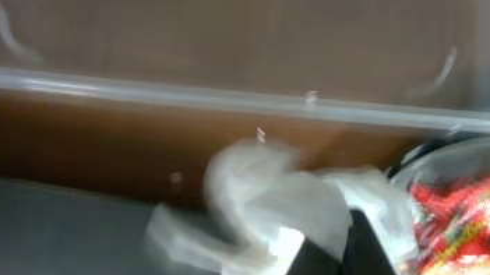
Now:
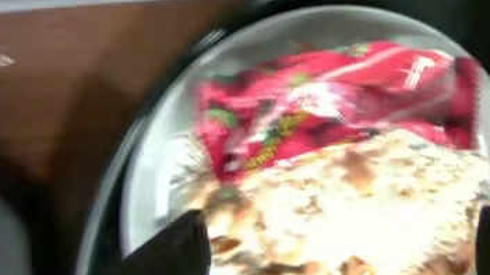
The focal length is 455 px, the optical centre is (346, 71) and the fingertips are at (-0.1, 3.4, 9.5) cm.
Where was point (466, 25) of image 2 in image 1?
out of view
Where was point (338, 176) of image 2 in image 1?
out of view
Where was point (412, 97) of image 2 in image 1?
out of view
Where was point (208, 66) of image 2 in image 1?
[418, 170]
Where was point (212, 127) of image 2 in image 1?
[413, 220]
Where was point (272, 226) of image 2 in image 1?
out of view
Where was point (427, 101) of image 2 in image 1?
out of view
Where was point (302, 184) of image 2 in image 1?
out of view
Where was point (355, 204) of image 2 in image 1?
out of view
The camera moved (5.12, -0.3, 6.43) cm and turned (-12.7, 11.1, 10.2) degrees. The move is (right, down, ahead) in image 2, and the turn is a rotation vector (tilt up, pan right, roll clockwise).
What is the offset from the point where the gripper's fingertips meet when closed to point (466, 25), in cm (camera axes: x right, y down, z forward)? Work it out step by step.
Same point in image 1: out of view, so can't triangulate
Depth by eye ≈ 23.8 cm
Right of the camera = (x − centre x) × depth ÷ focal length = (466 − 346) × 23.8 ÷ 455 = 6.3 cm
Down from the camera = (y − centre y) × depth ÷ focal length = (25 − 71) × 23.8 ÷ 455 = -2.4 cm
Offset = (right, down, depth) − fingertips = (6.3, -2.4, 23.8) − (-0.1, 3.4, 9.5) = (6.4, -5.8, 14.3) cm
Between the fingers? no
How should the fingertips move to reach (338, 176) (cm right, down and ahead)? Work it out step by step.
Same point in image 1: out of view, so can't triangulate
Depth by eye ≈ 20.9 cm
Right of the camera = (x − centre x) × depth ÷ focal length = (338 − 346) × 20.9 ÷ 455 = -0.4 cm
Down from the camera = (y − centre y) × depth ÷ focal length = (176 − 71) × 20.9 ÷ 455 = 4.8 cm
Offset = (right, down, depth) − fingertips = (-0.4, 4.8, 20.9) − (-0.1, 3.4, 9.5) = (-0.3, 1.4, 11.4) cm
Between the fingers? no
